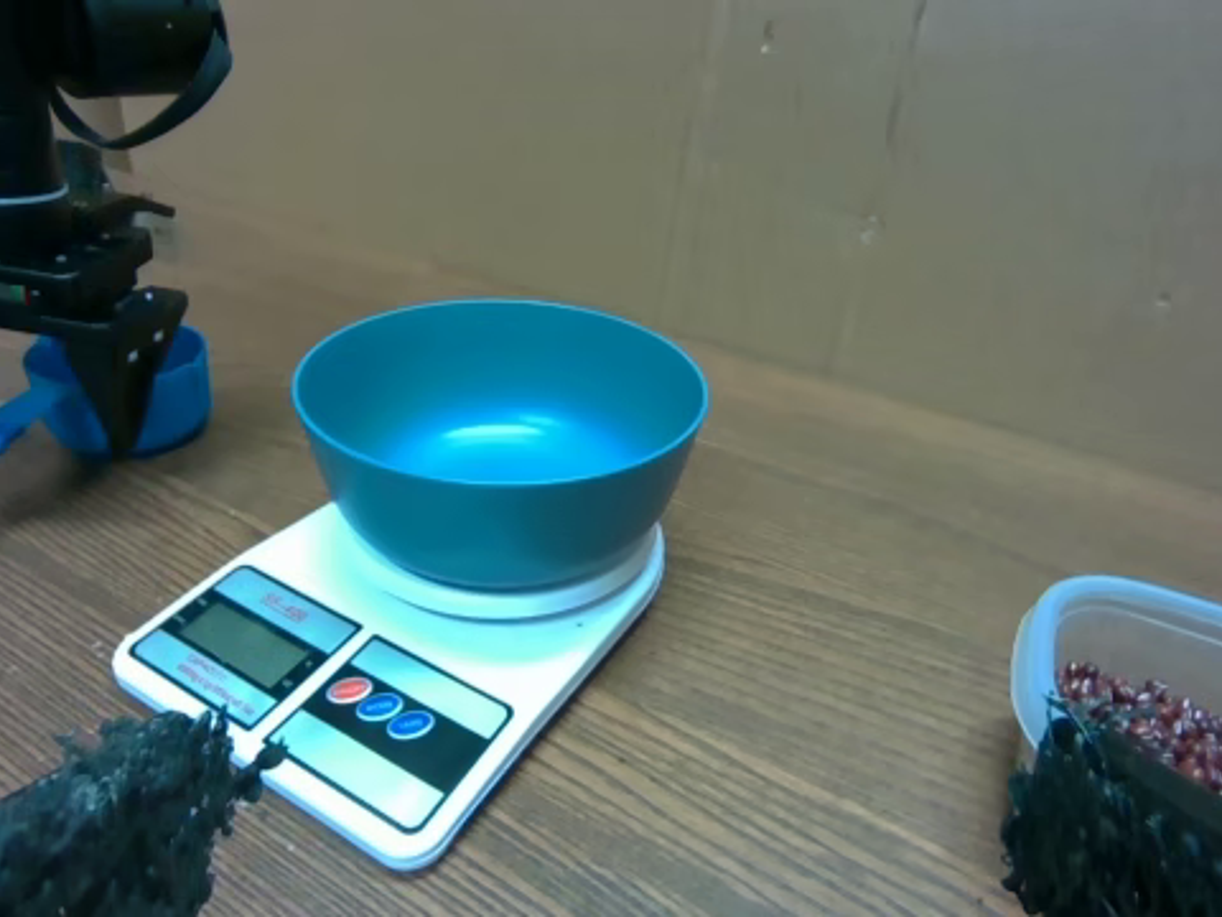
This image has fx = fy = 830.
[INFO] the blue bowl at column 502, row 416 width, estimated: 13.5 centimetres
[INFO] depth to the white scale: 30.5 centimetres
